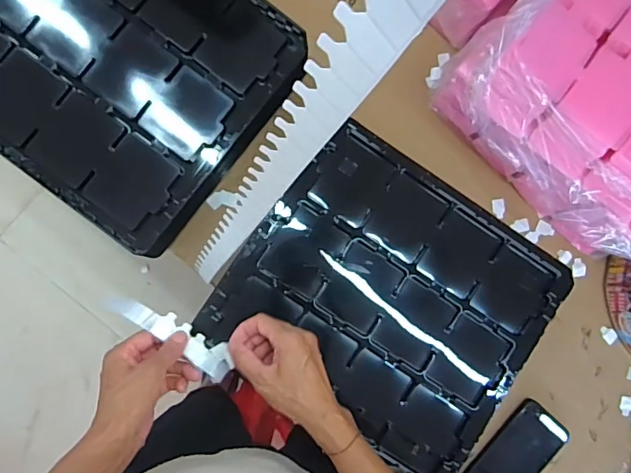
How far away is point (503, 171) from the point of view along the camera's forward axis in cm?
68.9

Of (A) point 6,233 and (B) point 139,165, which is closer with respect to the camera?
(B) point 139,165

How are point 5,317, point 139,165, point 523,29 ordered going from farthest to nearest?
1. point 5,317
2. point 139,165
3. point 523,29

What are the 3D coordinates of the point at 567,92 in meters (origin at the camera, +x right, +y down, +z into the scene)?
(0.268, -0.152, 0.520)

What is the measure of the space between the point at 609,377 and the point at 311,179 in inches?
20.11

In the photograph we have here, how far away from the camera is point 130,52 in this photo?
61.5 centimetres

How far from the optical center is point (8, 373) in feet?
4.39

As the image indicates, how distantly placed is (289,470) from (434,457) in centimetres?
20.1

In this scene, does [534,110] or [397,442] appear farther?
[397,442]

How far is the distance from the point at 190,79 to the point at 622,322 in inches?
25.89

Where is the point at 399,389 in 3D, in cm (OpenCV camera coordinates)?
(11.0, 20.2, 63.5)

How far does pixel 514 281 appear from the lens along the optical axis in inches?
24.36

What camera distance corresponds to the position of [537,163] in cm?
55.0

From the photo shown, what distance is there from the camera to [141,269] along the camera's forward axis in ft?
4.53

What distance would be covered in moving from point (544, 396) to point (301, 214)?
0.43 meters

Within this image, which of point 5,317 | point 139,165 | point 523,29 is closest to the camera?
point 523,29

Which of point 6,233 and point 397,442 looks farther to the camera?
point 6,233

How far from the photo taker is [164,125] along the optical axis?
24.07 inches

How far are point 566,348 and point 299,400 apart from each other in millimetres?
434

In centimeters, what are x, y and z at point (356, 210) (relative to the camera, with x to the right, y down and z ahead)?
(5.3, -3.2, 62.8)

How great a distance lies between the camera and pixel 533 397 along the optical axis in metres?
0.68

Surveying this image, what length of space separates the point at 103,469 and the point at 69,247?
1.05 m

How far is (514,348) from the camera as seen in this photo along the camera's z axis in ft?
1.99
